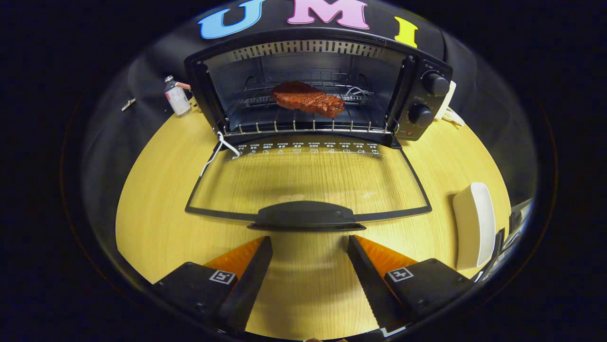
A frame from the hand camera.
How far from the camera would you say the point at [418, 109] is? About 5.7 inches from the camera.
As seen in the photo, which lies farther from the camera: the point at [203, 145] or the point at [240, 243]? That would be the point at [203, 145].
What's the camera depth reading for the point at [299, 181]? Estimated at 7.7 inches.
